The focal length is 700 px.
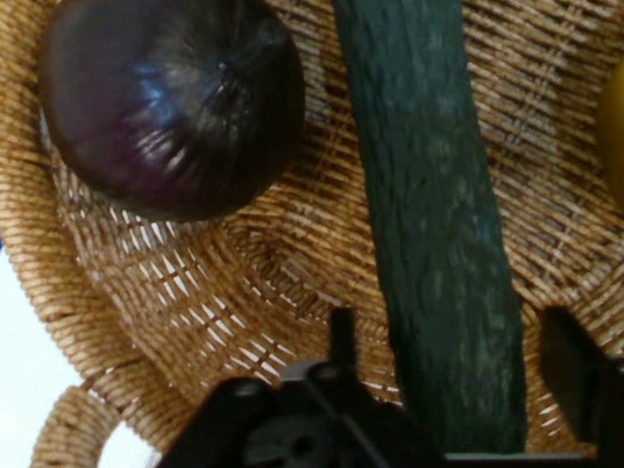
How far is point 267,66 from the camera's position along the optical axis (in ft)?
0.66

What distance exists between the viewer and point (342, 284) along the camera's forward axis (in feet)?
0.84

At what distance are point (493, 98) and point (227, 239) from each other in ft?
0.35

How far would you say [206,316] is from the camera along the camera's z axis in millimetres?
251

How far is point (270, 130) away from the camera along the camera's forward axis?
0.20 metres

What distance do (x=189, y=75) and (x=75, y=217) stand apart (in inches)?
2.68

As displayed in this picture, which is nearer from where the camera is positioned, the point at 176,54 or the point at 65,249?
the point at 176,54

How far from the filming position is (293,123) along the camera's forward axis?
21.5cm

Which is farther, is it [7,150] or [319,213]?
[319,213]

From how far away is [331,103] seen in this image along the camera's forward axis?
25.4cm

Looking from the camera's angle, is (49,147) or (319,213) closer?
(49,147)

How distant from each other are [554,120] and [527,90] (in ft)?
0.04

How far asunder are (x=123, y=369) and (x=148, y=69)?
8.6 cm

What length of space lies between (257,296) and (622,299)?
12.5 centimetres

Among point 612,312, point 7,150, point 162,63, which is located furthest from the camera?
point 612,312

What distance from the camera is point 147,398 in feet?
0.67

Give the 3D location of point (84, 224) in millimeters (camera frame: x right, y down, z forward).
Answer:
(-74, -3, 230)

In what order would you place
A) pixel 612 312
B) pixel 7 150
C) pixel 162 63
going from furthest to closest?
pixel 612 312
pixel 7 150
pixel 162 63

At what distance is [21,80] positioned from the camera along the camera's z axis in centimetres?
21.3

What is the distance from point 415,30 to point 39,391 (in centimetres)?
21.9

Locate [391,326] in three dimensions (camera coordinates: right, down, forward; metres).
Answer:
(0.022, 0.025, 0.191)

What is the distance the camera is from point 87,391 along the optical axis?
7.74 inches

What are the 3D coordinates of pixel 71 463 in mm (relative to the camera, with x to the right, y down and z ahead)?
(-60, 57, 179)
